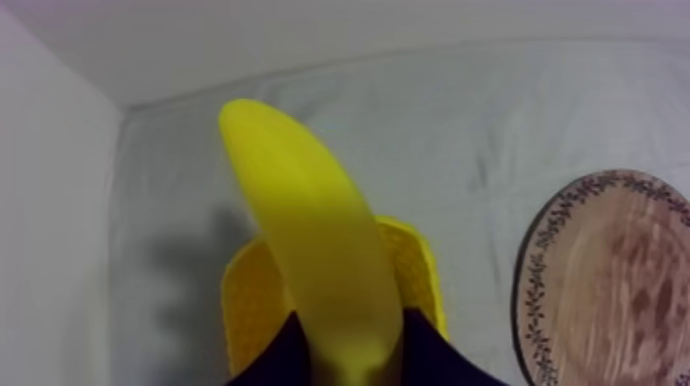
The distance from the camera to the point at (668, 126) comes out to 16.7 in.
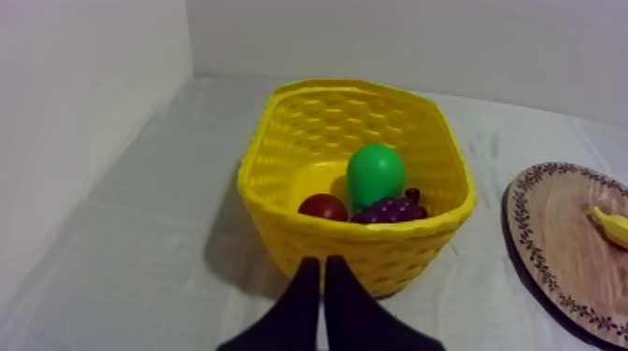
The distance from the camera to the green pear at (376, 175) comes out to 14.1 in.
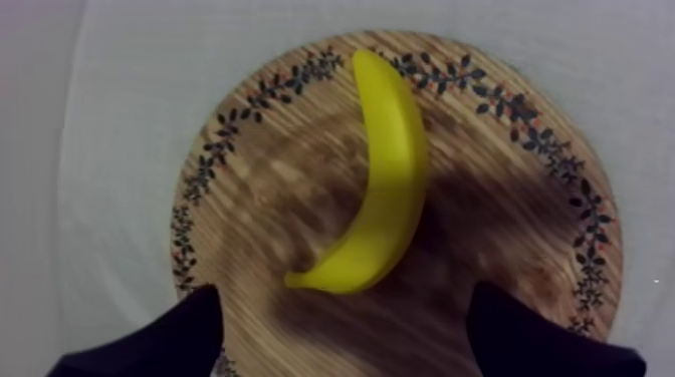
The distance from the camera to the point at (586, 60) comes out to 7.6 in.
